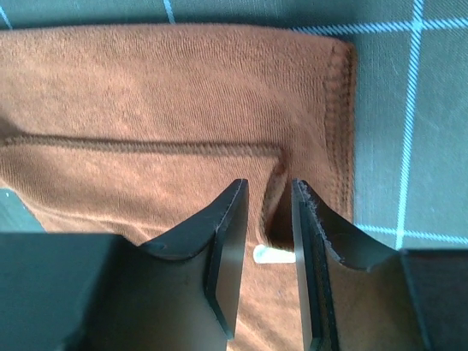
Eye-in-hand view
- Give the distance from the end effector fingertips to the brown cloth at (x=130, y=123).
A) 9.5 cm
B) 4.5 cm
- A) 9.5 cm
